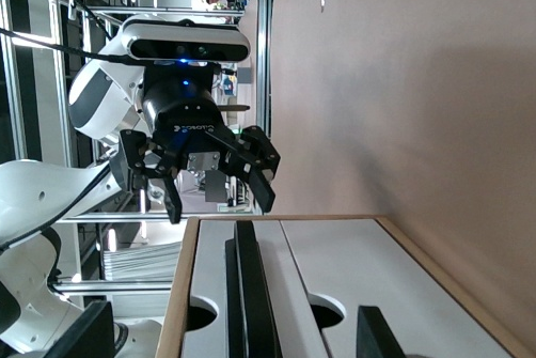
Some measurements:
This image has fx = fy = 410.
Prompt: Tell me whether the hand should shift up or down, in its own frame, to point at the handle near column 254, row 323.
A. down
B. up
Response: A

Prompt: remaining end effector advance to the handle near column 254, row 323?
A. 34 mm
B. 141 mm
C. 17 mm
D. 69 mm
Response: A

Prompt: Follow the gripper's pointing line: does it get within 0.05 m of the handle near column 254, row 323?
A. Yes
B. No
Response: A

